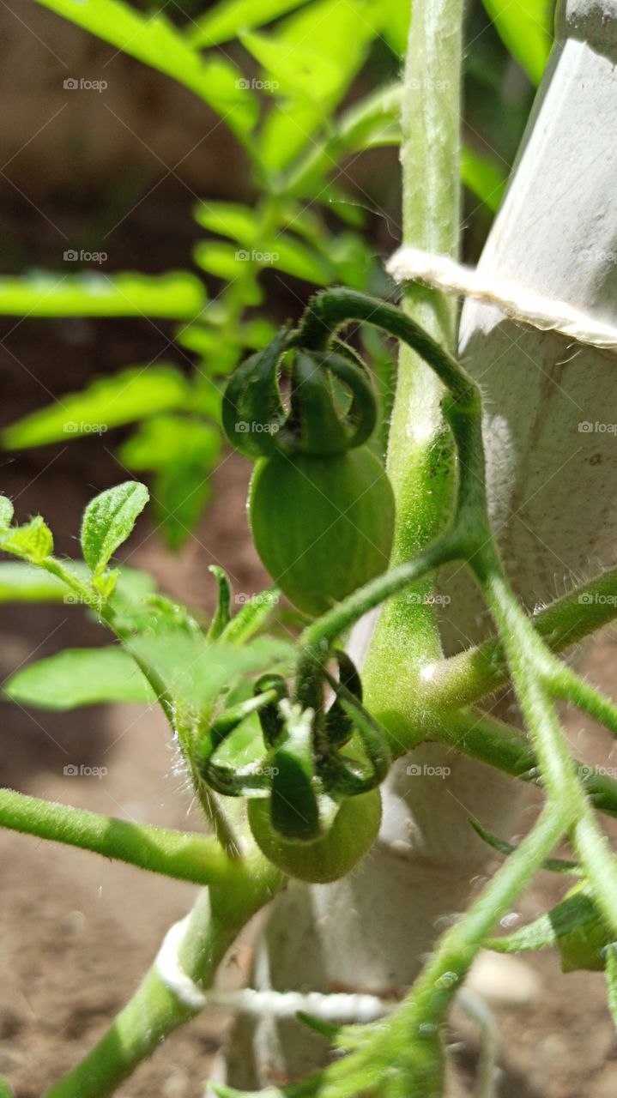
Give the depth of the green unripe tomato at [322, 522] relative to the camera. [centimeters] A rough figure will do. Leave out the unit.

22

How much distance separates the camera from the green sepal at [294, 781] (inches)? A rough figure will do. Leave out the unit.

9

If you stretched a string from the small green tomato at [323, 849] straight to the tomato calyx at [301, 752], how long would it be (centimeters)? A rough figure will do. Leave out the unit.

2

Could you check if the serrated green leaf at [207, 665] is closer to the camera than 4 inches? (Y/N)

N

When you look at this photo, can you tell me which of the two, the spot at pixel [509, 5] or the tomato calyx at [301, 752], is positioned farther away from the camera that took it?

spot at pixel [509, 5]

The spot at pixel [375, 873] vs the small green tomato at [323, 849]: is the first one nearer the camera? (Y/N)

N

